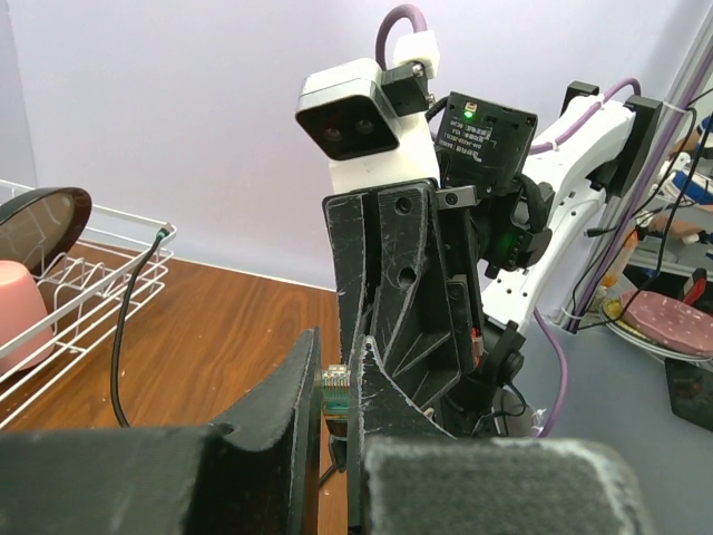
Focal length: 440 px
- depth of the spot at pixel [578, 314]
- about 83.3 cm
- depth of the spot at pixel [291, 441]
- about 7.6 cm
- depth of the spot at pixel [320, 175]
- about 76.9 cm
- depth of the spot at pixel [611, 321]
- about 82.2 cm
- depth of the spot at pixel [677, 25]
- about 63.5 cm
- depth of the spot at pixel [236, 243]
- about 83.5 cm
